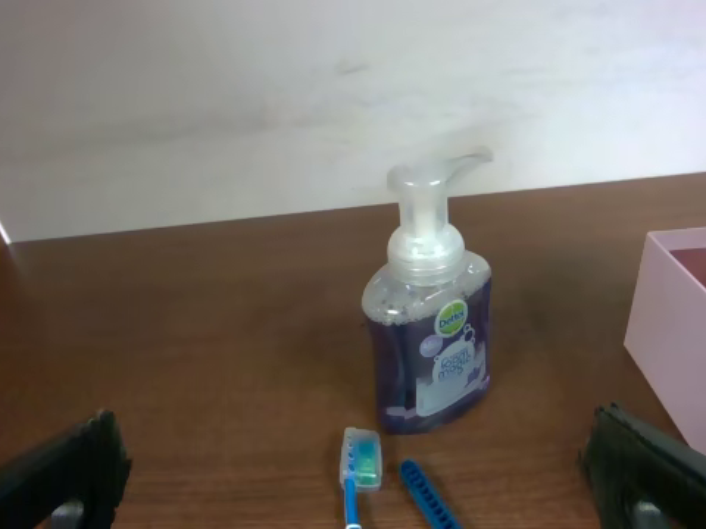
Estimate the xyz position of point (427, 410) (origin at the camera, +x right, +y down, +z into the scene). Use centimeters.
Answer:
(4.5, 9.0, 29.1)

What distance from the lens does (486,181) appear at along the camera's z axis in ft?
2.000

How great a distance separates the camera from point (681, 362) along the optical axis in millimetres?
275

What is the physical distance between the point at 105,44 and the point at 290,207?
28.5 cm

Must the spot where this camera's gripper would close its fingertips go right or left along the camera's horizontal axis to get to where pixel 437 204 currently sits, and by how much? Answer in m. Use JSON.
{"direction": "right", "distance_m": 0.043}

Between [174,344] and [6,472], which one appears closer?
[6,472]

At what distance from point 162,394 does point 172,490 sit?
0.305ft

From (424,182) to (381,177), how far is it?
1.279 feet

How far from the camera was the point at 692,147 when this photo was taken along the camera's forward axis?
0.572 meters

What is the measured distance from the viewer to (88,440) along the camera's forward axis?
8.3cm

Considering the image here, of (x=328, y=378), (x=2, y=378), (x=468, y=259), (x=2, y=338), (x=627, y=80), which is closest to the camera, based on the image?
(x=468, y=259)

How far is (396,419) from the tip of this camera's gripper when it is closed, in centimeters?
21.1

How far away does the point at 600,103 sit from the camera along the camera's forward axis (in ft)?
1.815

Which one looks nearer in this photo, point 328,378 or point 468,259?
point 468,259

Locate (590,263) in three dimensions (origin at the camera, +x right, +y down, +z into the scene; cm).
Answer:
(22.3, -0.1, 44.5)

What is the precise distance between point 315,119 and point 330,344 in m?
0.308

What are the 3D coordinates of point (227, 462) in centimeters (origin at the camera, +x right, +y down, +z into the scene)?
(-8.0, 12.6, 30.3)

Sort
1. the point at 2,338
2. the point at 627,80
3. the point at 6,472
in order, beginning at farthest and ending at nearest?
the point at 627,80, the point at 2,338, the point at 6,472

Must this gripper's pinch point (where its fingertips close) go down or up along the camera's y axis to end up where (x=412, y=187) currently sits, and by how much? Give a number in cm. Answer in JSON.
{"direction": "up", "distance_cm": 7.2}

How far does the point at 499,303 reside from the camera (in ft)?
1.343

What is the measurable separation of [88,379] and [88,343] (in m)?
0.058

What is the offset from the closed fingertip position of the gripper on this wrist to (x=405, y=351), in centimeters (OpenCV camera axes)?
(2.9, 1.4, 16.9)

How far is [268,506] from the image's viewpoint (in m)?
0.272

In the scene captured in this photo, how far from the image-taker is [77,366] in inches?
16.18

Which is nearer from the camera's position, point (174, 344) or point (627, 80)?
point (174, 344)

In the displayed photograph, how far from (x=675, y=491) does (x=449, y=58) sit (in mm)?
543

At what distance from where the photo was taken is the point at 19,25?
544 millimetres
